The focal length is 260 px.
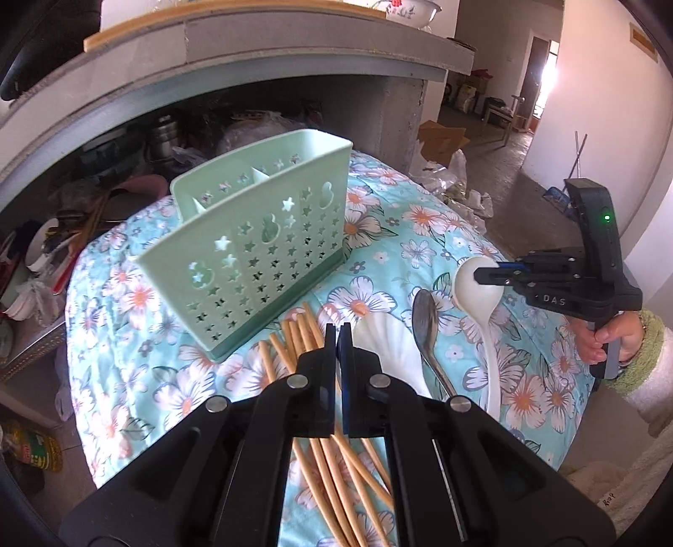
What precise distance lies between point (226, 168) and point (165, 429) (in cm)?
23.6

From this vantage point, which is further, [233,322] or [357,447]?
[233,322]

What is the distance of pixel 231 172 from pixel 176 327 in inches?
6.38

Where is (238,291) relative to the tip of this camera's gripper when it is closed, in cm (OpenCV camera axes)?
(-7.8, -1.6, 6.2)

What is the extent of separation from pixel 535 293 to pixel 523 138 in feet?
15.08

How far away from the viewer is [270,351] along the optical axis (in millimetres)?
220

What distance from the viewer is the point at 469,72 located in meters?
0.43

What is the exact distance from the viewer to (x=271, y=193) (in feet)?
0.54

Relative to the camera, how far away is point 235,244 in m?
0.16

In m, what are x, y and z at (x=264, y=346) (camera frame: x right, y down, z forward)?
(-0.067, 0.071, 0.219)

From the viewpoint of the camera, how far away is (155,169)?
53.9 cm

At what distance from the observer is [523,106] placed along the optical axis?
304.9 cm

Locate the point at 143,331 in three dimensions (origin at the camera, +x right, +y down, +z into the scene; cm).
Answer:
(-20.4, 6.7, 20.8)

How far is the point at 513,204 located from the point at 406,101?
149.3cm

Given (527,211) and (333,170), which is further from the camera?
(527,211)

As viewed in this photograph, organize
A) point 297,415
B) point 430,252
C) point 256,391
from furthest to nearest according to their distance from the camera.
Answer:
1. point 430,252
2. point 256,391
3. point 297,415

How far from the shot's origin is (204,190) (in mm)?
185

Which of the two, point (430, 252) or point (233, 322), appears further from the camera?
point (430, 252)

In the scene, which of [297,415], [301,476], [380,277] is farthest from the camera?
[380,277]

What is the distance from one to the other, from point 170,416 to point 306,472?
5.00 inches

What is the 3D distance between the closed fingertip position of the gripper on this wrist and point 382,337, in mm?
117

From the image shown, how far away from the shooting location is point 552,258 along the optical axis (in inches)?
7.73

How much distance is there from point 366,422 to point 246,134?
20.22 inches

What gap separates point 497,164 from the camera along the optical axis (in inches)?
77.04

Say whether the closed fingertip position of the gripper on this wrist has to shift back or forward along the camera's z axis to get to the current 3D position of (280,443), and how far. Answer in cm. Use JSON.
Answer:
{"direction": "back", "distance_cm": 7.8}

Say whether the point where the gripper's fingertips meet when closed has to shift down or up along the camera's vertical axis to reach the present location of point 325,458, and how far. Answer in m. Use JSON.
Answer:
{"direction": "down", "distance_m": 0.116}

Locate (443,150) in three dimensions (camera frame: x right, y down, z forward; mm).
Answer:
(467, -523, 999)
